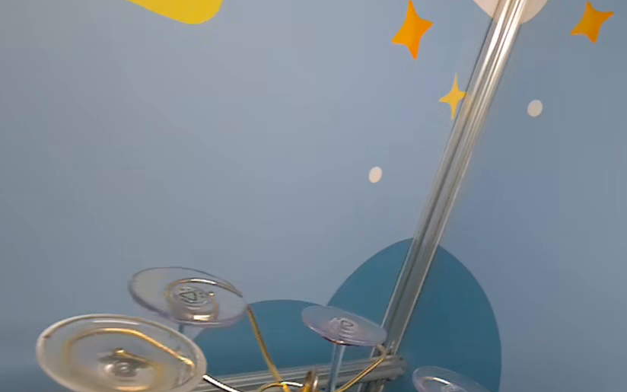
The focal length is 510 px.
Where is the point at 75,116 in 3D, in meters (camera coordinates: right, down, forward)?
(-0.213, -0.059, 0.576)

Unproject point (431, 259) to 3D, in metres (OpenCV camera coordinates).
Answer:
(0.220, 0.110, 0.948)

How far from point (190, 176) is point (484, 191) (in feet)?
1.607

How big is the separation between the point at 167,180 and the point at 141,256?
0.292 feet

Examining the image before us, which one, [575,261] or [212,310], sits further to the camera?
[575,261]

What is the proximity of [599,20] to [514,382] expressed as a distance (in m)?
0.543

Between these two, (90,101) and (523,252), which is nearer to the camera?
(90,101)

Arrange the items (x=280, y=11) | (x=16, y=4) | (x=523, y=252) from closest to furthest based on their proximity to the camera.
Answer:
(x=16, y=4), (x=280, y=11), (x=523, y=252)

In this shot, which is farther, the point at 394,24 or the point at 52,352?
the point at 394,24

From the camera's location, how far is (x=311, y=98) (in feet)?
2.382

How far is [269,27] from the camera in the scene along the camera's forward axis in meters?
0.661

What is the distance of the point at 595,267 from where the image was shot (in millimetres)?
720

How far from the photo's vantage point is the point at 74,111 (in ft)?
1.888

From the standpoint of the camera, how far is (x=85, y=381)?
23.9cm

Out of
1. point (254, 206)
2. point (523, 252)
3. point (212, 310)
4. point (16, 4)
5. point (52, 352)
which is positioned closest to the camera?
point (52, 352)

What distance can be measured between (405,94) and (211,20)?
31.1cm

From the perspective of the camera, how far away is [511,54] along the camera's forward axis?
0.885 metres

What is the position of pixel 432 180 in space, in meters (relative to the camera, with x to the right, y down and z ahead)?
(0.214, -0.024, 0.927)

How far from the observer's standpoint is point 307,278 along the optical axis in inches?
32.47

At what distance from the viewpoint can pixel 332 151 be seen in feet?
2.529

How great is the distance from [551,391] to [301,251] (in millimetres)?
452

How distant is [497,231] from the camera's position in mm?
858

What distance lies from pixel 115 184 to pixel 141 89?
0.095m
